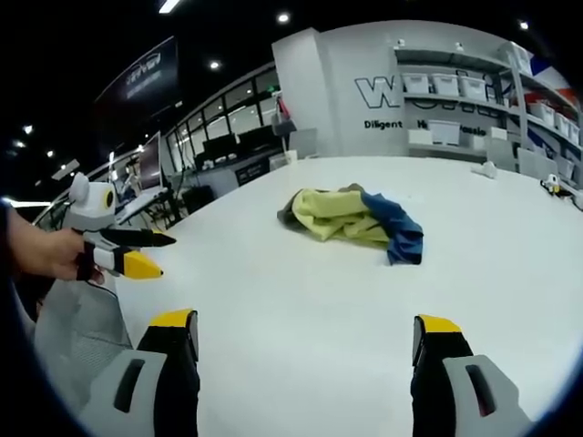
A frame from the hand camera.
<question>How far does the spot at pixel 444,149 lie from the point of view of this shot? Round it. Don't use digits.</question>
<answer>one hundred forty-four centimetres</answer>
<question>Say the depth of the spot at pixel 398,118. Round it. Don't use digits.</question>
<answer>two hundred one centimetres</answer>
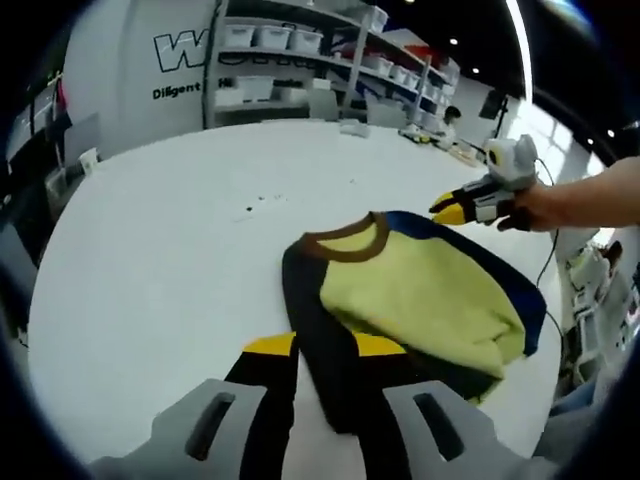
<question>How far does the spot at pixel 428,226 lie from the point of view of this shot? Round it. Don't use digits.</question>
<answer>thirty-one centimetres</answer>
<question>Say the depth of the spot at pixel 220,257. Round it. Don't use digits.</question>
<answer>twenty-three centimetres</answer>
